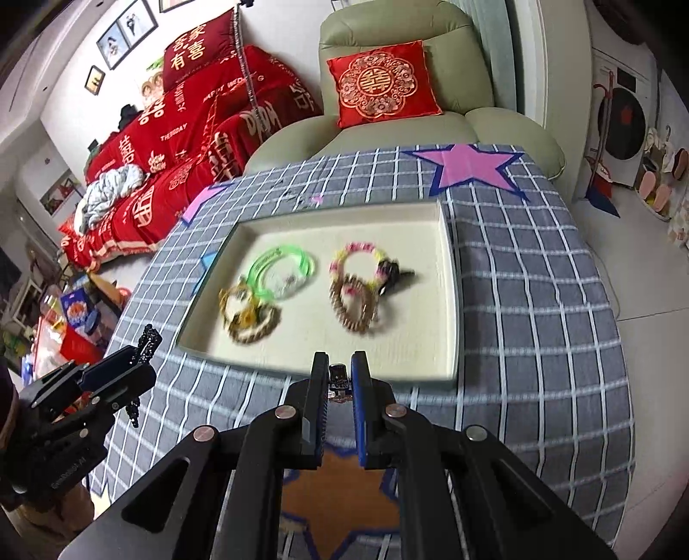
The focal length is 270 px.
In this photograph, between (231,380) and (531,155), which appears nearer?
(231,380)

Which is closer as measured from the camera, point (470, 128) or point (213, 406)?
point (213, 406)

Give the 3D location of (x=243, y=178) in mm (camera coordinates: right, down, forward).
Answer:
(-221, -272, 556)

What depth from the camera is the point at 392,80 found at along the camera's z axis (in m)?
0.734

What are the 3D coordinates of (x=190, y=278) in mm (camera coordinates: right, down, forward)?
(-237, -26, 382)

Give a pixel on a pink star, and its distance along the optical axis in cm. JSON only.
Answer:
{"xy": [467, 166], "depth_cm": 36.6}

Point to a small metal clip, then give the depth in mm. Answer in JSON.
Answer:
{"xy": [339, 379], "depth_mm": 122}

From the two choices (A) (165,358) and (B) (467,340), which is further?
(A) (165,358)

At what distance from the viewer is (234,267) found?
14.05 inches

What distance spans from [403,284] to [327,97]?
1.165 m

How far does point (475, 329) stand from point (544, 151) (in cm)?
59.8

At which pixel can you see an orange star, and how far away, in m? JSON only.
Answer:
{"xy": [327, 504], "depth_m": 0.166}

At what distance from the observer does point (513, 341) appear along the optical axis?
20.1cm

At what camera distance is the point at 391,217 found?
31.7cm

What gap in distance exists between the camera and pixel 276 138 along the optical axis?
799 millimetres

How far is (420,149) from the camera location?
426mm

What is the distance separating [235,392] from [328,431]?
109 millimetres

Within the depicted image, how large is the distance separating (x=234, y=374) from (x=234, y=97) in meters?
1.142

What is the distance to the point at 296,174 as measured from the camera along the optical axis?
48.2 centimetres

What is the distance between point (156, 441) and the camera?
23.2 centimetres
